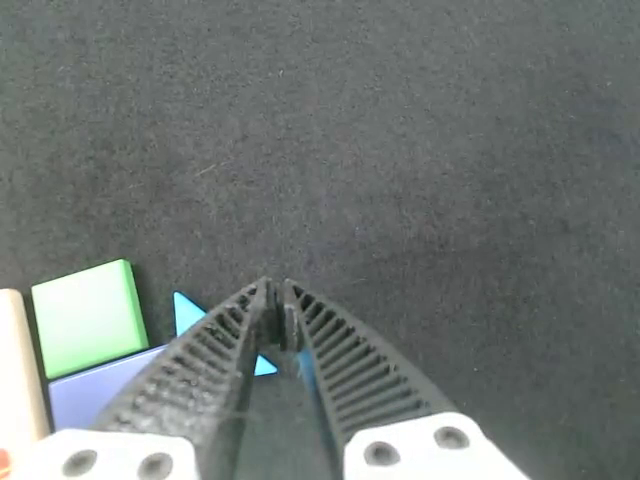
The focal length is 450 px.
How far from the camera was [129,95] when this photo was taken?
7.87 inches

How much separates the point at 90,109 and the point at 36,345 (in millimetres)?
100

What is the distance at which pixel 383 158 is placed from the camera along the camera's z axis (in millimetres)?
191

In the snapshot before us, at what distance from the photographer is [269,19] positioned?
0.208 meters

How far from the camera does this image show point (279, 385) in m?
0.169

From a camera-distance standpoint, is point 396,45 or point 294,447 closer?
point 294,447

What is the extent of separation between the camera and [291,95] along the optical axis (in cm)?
19.9

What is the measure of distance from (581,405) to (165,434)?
0.502 feet

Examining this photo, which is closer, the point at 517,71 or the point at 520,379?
the point at 520,379

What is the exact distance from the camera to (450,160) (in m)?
0.190

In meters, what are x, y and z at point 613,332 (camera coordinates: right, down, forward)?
(0.112, 0.037, 0.171)

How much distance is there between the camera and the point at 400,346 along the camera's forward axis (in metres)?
0.171

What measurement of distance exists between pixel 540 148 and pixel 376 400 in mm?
149

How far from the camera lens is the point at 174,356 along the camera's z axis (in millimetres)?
95

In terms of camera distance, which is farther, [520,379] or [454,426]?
[520,379]

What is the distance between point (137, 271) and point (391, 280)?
100mm

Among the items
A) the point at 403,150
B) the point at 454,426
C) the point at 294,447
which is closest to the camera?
the point at 454,426

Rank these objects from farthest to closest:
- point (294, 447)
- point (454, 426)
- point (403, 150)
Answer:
point (403, 150)
point (294, 447)
point (454, 426)

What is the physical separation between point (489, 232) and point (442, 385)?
0.062 metres

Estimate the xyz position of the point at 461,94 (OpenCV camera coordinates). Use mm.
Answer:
(64, -60, 197)

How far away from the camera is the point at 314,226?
0.184 meters

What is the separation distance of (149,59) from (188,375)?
0.535 ft

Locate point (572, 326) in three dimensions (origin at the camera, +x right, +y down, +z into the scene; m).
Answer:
(0.097, 0.035, 0.172)
